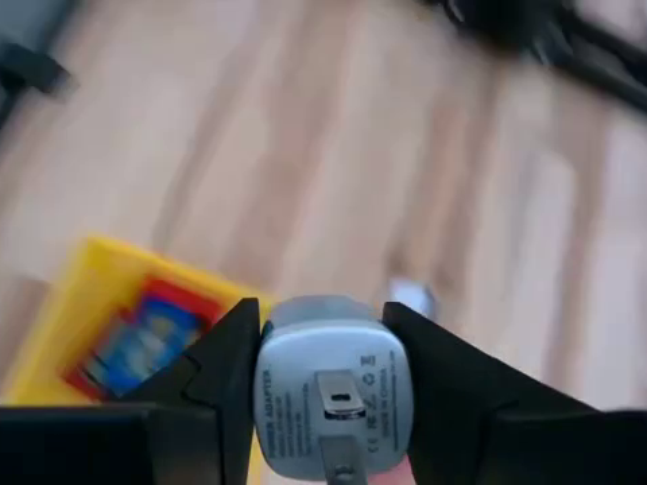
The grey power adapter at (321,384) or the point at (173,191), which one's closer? The grey power adapter at (321,384).
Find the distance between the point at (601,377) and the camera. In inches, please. Around 17.1in.
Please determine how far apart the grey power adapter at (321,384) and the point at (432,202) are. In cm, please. Around 36.2cm.
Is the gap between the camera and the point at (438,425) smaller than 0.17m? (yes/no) Yes.
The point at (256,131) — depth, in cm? Around 37.8cm.
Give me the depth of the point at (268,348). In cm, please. Around 7.9cm.
